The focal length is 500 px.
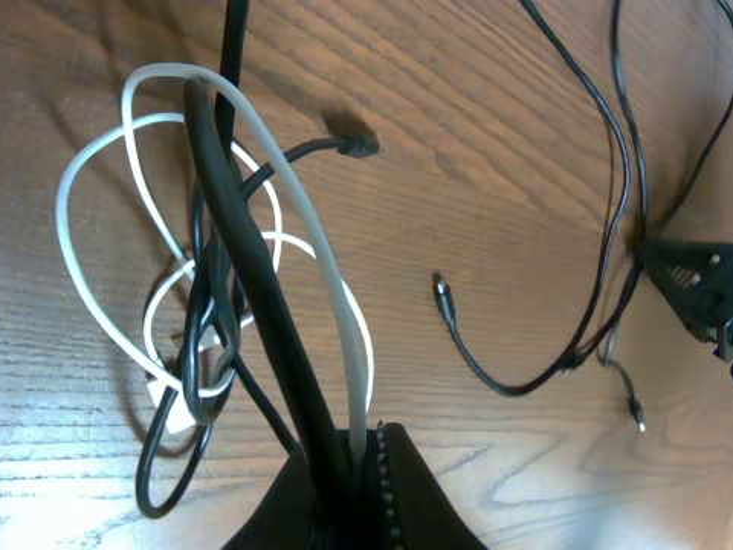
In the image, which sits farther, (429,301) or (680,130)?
(680,130)

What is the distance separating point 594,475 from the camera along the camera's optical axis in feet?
1.634

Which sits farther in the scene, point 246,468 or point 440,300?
point 440,300

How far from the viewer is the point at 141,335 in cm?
20.8

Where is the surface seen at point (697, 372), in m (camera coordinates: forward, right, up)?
(0.607, 0.402, -0.118)

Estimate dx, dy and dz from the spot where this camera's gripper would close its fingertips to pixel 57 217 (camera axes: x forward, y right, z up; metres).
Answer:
(0.085, -0.112, 0.055)

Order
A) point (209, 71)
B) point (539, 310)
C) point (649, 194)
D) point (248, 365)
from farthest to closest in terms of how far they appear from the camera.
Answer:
point (649, 194) → point (539, 310) → point (248, 365) → point (209, 71)

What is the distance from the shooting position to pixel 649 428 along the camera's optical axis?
0.554 metres

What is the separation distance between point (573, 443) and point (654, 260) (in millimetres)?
179

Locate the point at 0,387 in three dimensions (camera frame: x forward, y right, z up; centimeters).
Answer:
(18.1, -13.7, -4.2)

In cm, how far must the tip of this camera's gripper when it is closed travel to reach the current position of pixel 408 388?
22.1

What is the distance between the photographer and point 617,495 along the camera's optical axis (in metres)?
0.543

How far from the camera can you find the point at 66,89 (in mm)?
174

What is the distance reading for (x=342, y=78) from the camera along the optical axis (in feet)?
0.782

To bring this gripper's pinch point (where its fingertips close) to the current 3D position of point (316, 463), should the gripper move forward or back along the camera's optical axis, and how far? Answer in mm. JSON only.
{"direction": "back", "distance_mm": 21}

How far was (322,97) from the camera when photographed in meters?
0.234

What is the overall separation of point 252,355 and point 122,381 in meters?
0.059

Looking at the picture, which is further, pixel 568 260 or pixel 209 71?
pixel 568 260

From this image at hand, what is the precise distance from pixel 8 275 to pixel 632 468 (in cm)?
60.7

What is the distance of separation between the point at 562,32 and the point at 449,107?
11.3 centimetres

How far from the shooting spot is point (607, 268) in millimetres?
425

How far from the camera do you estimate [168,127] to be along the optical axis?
19.7 cm

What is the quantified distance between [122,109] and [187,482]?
16.9cm

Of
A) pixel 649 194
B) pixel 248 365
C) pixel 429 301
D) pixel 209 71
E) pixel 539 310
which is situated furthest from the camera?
pixel 649 194

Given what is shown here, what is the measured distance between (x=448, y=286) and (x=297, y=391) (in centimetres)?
24.2

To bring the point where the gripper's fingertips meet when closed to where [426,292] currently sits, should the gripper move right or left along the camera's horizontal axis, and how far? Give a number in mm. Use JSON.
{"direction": "right", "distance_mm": 39}

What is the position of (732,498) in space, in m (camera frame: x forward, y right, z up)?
(0.833, 0.611, -0.374)
